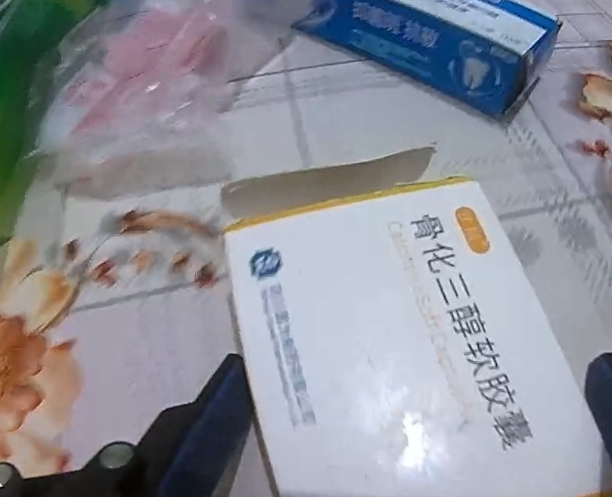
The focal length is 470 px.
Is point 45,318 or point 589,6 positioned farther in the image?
point 589,6

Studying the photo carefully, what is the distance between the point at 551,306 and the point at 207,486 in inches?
4.28

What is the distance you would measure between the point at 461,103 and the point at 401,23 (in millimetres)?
41

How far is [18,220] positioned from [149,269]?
0.07 meters

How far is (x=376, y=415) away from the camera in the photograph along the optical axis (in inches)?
3.62

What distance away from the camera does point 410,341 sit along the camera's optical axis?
10.0cm

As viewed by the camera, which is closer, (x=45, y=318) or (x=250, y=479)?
(x=250, y=479)

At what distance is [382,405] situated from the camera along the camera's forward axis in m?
0.09

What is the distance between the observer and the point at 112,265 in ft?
0.48

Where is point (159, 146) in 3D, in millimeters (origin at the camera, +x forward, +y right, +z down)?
(170, -57, -38)

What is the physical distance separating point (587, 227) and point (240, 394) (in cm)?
12.5

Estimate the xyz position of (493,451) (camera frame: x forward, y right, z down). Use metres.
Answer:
(0.083, 0.037, 0.043)

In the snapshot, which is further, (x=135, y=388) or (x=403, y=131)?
(x=403, y=131)

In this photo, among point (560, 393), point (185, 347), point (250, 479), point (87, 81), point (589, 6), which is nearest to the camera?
point (560, 393)

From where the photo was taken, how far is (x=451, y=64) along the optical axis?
0.16 metres

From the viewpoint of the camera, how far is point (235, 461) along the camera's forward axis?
0.11m

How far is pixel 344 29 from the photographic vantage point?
18.7cm

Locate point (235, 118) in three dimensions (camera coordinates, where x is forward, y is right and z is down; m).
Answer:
(0.177, -0.029, -0.051)

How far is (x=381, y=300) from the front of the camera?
0.347ft

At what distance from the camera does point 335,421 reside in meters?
0.09

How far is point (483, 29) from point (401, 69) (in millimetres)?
42

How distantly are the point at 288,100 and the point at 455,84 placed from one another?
67 mm

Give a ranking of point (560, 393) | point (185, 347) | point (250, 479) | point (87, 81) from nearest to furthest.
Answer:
point (560, 393)
point (250, 479)
point (185, 347)
point (87, 81)
